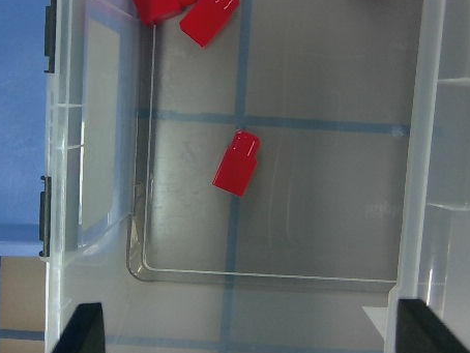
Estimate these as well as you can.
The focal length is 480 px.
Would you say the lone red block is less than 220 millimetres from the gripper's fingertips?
nope
